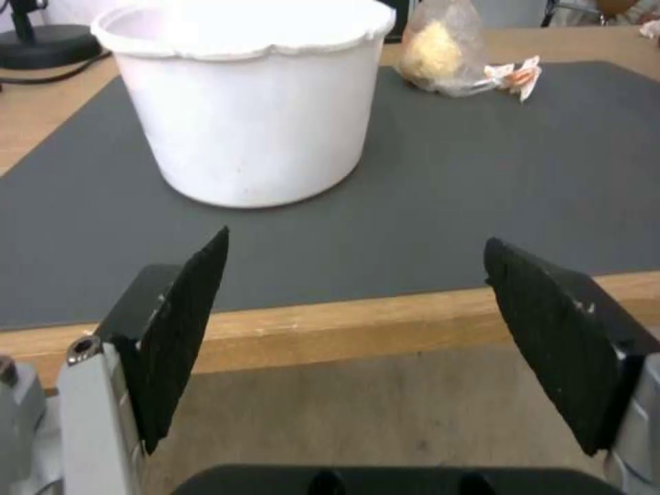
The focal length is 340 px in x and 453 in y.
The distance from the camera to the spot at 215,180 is 231 mm.
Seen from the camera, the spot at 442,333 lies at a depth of 197 mm.
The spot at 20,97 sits 404 mm from the camera.
